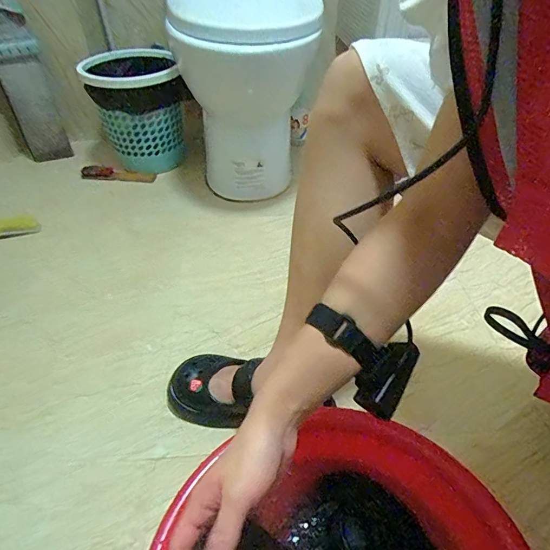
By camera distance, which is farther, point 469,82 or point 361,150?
point 361,150

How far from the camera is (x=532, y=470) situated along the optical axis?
55.7cm

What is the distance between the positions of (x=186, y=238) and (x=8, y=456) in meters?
0.522

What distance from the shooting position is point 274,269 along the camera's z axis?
2.822 feet

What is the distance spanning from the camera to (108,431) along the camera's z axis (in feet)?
1.953

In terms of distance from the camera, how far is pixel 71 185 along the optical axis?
1.056 metres

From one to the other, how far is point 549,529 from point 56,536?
2.053 feet

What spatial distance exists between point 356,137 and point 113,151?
32.80 inches

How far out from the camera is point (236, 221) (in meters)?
0.975

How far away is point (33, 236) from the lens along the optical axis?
3.052ft

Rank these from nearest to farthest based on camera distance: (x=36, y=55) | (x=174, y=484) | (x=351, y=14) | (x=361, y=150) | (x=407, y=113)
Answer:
(x=407, y=113) → (x=361, y=150) → (x=174, y=484) → (x=36, y=55) → (x=351, y=14)

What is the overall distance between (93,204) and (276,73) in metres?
0.567

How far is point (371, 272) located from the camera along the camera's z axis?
1.135 ft

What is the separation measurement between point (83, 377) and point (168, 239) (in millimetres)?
358

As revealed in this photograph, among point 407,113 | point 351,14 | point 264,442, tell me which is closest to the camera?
point 264,442

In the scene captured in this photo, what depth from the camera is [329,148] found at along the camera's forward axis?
45.1cm

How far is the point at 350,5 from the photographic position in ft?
4.098

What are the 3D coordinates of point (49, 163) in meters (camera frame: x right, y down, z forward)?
(-0.632, -0.313, 1.109)

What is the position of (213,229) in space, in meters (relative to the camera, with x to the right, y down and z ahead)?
(-0.147, -0.108, 0.946)

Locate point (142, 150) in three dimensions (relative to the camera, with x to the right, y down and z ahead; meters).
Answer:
(-0.356, -0.335, 1.063)

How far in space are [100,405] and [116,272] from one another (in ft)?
0.975

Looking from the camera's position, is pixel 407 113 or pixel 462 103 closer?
pixel 462 103

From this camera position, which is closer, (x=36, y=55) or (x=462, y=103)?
(x=462, y=103)
